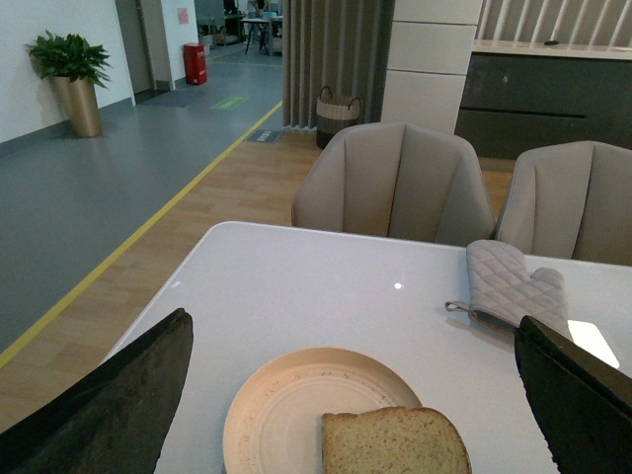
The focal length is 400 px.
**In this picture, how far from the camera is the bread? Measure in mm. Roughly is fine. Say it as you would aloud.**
three hundred eighty-eight millimetres

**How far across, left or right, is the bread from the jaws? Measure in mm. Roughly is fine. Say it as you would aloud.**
seventy-one millimetres right

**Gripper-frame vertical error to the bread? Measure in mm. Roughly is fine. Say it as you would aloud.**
two hundred ninety-seven millimetres down

